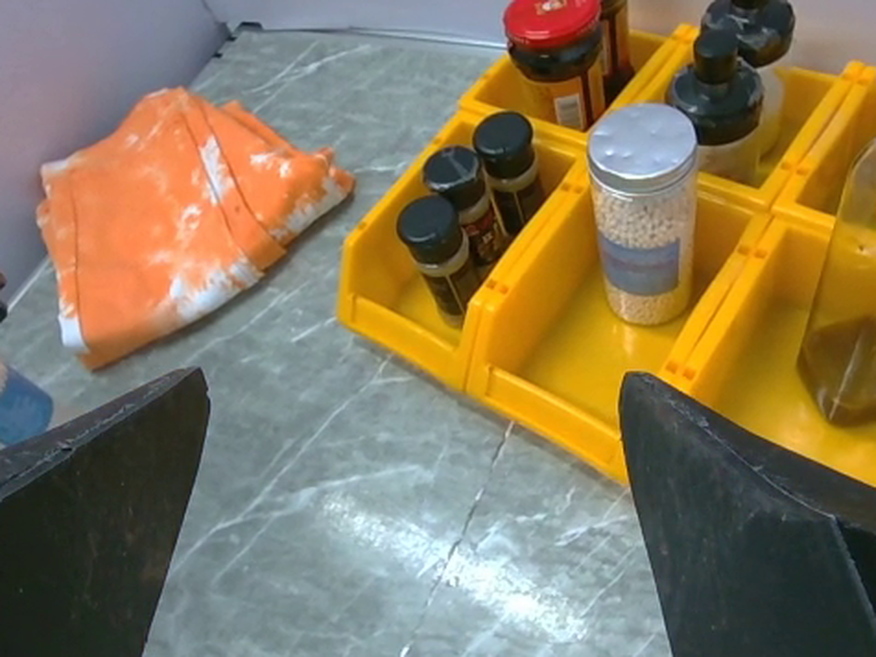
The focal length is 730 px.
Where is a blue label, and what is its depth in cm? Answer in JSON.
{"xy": [635, 270], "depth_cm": 44.3}
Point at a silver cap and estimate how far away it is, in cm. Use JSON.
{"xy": [644, 144], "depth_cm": 38.6}
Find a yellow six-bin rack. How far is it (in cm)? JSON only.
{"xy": [541, 353], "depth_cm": 50.4}
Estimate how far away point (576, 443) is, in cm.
43.0
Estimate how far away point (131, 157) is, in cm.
71.3
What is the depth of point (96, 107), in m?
0.776
